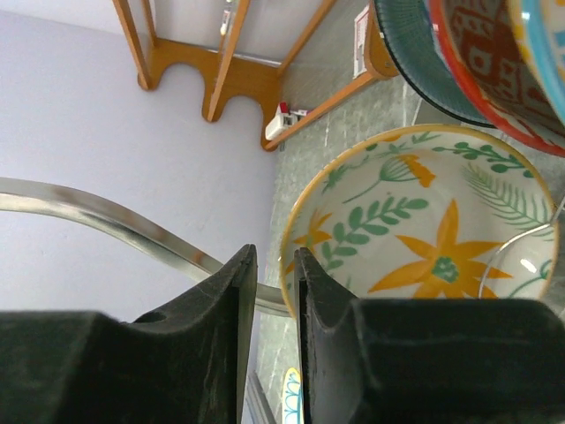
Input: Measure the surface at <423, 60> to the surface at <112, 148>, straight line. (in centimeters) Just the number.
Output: 72.4
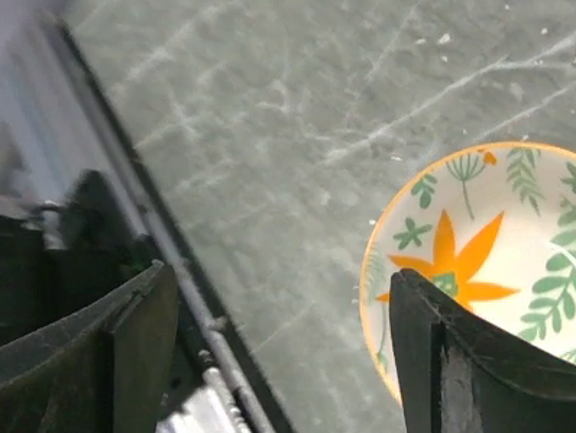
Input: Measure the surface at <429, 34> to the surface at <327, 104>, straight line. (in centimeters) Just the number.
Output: 7.0
